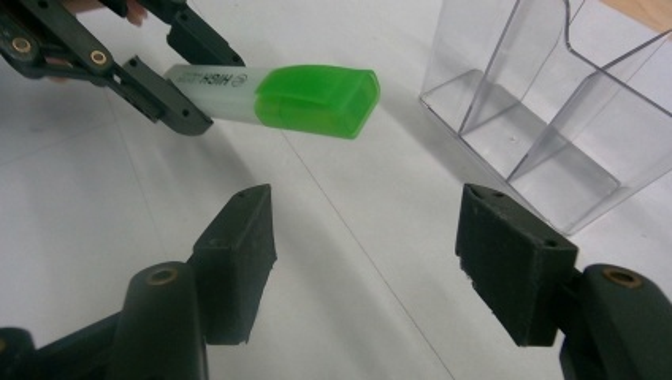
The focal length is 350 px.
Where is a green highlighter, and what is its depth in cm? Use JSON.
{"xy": [309, 98], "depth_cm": 11.0}
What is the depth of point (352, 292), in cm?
17.3
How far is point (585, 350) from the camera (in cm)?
6.2
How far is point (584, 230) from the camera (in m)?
0.186
